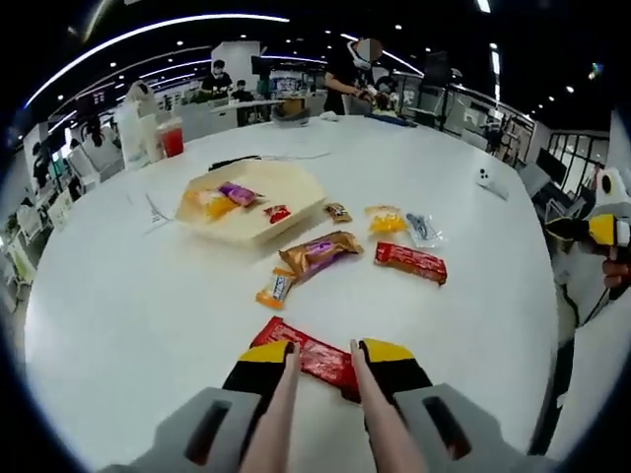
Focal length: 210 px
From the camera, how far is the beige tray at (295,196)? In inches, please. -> 11.7 inches
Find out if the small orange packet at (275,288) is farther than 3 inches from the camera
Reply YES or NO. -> YES
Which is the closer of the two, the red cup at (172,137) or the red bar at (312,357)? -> the red bar
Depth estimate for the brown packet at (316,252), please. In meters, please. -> 0.206 meters
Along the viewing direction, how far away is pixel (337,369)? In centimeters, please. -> 13.1 centimeters
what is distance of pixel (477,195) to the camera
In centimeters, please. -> 40.8 centimeters
